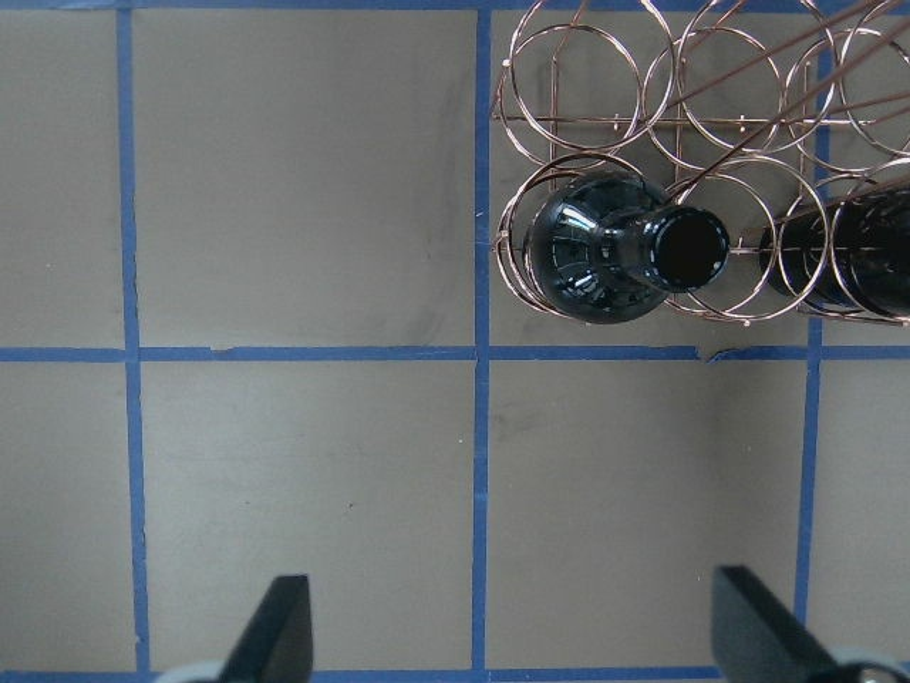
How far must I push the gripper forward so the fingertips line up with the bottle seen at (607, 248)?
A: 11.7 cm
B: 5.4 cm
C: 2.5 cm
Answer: A
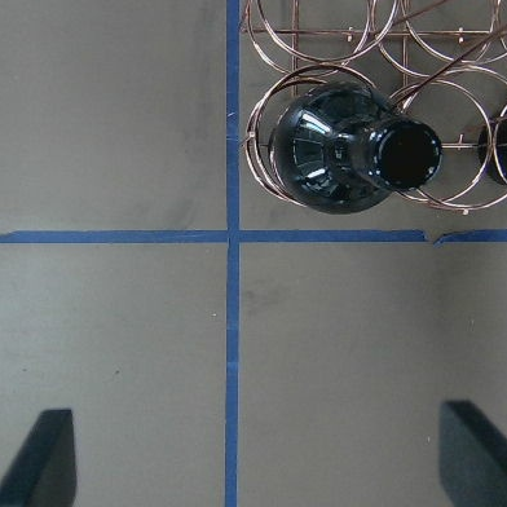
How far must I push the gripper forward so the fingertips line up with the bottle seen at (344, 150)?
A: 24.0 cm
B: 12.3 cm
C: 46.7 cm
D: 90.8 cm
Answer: B
